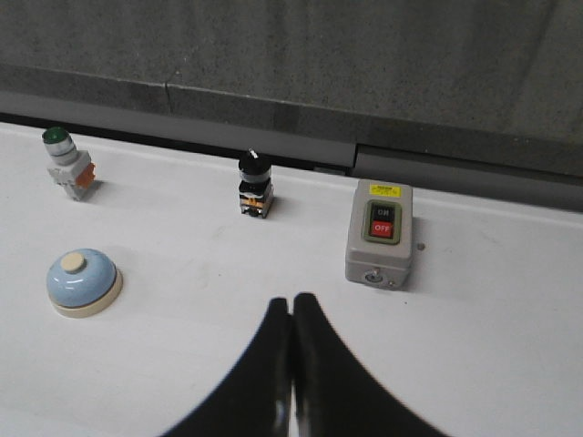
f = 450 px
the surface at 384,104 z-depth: 49 centimeters
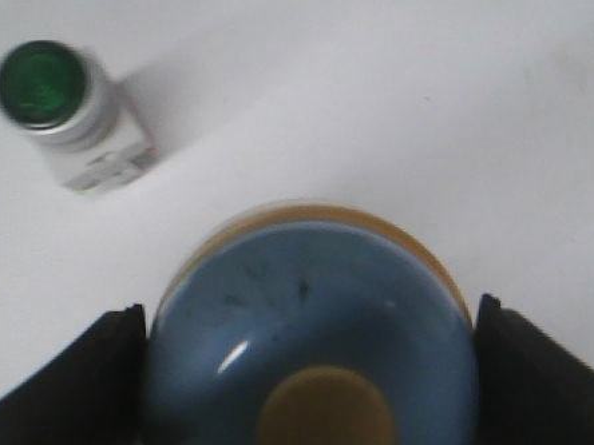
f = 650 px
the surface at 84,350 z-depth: 10 centimeters
